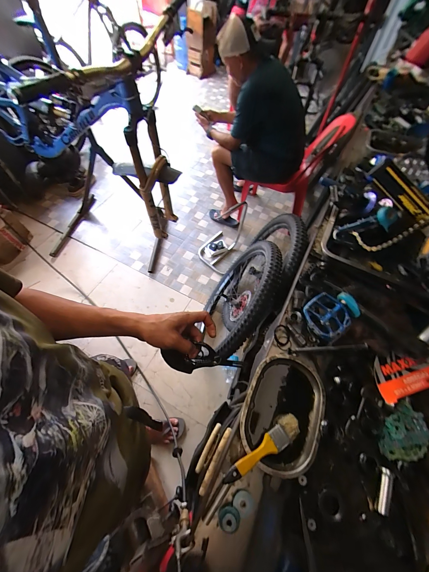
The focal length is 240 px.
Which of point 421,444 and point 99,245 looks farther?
point 99,245

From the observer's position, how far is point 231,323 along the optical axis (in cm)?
122.1

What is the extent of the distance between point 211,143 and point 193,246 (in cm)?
122.4

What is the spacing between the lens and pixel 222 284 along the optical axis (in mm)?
1470

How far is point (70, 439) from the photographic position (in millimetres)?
248

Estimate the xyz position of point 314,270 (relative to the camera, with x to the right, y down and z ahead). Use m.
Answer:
(0.272, -0.042, 0.641)

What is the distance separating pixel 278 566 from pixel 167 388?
3.165ft

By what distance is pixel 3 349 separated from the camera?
206 mm

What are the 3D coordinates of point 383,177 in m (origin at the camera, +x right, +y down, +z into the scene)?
(0.428, -0.274, 0.597)

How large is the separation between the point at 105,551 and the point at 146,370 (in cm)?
67.0

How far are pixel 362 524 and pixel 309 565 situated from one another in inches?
4.44

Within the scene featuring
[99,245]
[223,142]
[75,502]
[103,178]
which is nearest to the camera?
[75,502]

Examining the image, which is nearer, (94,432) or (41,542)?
(41,542)

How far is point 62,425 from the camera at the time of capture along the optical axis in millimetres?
251

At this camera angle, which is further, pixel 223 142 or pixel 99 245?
pixel 99 245

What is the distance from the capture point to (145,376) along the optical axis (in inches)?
51.10

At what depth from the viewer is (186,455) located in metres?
1.077

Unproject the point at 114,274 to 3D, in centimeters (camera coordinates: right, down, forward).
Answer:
(-69.1, -8.1, 162.8)

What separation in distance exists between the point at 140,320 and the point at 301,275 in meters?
0.451

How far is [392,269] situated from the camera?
650mm

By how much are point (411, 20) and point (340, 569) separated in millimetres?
2993

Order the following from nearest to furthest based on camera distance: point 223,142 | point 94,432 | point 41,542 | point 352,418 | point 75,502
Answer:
point 41,542, point 75,502, point 94,432, point 352,418, point 223,142

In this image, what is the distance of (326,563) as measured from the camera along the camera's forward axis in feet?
1.286
